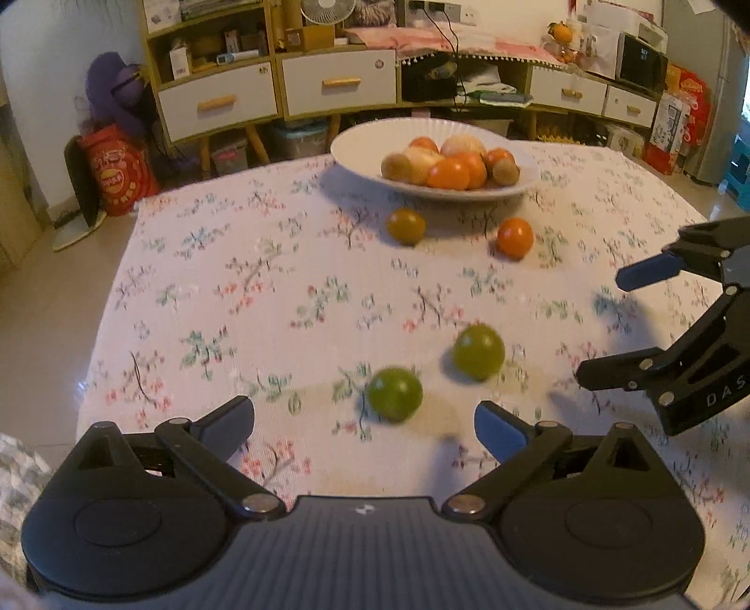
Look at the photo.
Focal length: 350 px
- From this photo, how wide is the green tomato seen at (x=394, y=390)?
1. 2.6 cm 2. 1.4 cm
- 1.
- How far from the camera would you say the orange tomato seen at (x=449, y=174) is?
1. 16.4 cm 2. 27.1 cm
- 2.
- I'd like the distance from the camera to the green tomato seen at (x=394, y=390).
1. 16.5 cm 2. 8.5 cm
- 1.
